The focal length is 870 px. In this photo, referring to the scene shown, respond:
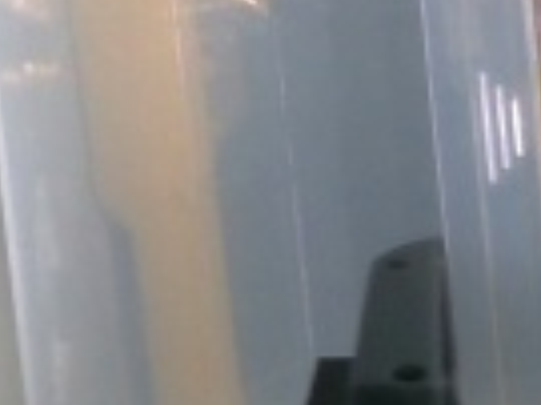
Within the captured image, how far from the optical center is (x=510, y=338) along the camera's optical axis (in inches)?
3.30

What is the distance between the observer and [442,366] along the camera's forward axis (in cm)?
7.8

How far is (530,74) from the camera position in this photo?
8.3 centimetres

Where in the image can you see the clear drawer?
(254, 182)

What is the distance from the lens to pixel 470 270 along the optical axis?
0.278 feet

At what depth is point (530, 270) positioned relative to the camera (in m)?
0.083

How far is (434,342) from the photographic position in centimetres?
8.0

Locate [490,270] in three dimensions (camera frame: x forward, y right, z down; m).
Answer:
(0.084, 0.022, 0.007)

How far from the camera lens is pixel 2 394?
16.7cm

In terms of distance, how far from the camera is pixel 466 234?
0.278 ft
